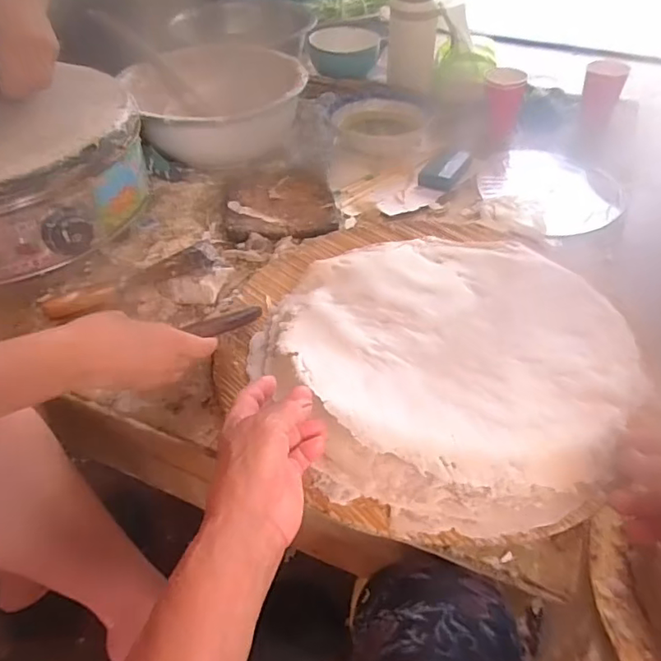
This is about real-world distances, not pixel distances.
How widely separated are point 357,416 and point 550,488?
16.1 centimetres

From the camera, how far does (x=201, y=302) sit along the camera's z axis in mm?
616

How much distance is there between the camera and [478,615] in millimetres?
386

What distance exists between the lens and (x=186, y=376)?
543 millimetres

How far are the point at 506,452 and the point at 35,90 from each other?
1.957 ft

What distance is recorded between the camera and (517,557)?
16.43 inches

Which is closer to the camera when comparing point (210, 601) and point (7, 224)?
point (210, 601)

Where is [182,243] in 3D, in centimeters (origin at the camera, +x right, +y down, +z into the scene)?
(-18.5, -10.9, 68.4)

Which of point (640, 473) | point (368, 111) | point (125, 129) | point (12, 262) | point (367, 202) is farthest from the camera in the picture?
point (368, 111)

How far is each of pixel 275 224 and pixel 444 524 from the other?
44.7 centimetres

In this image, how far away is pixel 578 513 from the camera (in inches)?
16.92

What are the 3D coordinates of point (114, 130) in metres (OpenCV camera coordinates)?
(-0.247, -0.229, 0.621)

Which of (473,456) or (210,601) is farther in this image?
(473,456)

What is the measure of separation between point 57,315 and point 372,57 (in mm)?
777

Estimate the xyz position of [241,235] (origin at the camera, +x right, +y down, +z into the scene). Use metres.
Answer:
(-0.114, -0.121, 0.697)

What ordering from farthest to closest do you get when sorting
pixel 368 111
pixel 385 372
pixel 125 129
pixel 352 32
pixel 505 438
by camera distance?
1. pixel 352 32
2. pixel 368 111
3. pixel 125 129
4. pixel 385 372
5. pixel 505 438

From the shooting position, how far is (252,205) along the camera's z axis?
74.3 cm

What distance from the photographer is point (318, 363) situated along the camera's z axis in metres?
0.50

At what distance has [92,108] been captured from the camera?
25.25 inches

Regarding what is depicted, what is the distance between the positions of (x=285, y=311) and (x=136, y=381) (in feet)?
0.63

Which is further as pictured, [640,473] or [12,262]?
[12,262]

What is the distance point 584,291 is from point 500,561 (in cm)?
30.7

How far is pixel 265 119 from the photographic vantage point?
0.84 m
